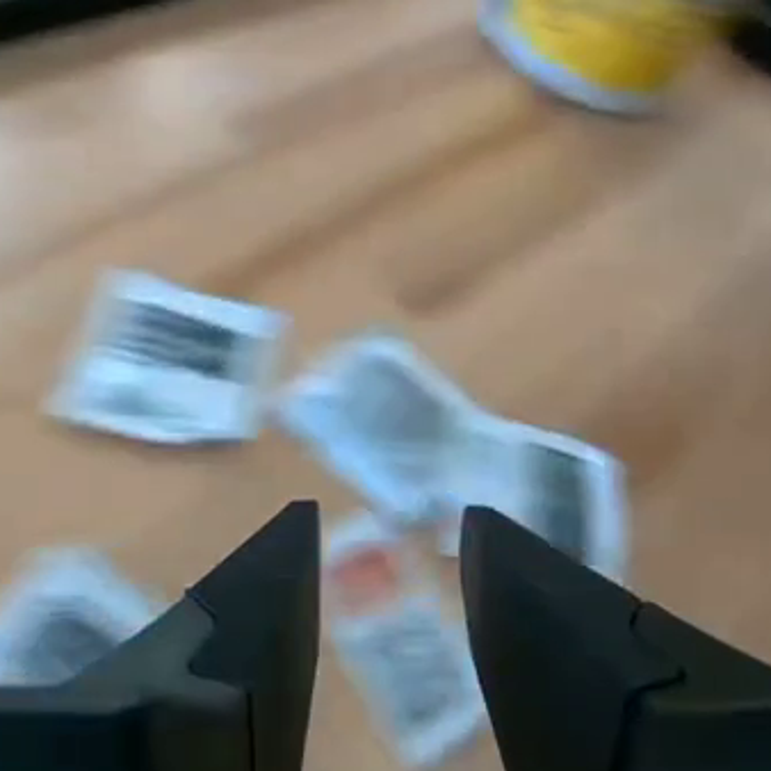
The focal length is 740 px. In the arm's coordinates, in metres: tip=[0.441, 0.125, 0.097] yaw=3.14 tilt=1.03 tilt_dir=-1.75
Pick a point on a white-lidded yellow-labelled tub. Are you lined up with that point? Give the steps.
White-lidded yellow-labelled tub: at (601, 49)
Spot straight below the gripper: (278, 707)
Error right in the picture ≈ 0.123 m
Error up in the picture ≈ 0.282 m
Picture right, in the arm's axes = (cos(yaw), sin(yaw)) = (cos(3.14), sin(3.14)) = (-1.000, 0.002)
Picture up, in the arm's axes = (-sin(yaw), cos(yaw)) = (-0.002, -1.000)
Move = error right × picture right + error up × picture up = 0.123 × (-1.000, 0.002) + 0.282 × (-0.002, -1.000) = (-0.124, -0.282) m
New position = tip + move = (0.441, 0.125) + (-0.124, -0.282) = (0.317, -0.157) m
Distance to move = √((-0.124)² + (-0.282)²) = 0.308 m
Lined up (within 0.02 m)? 0.308 ≥ 0.02, so no
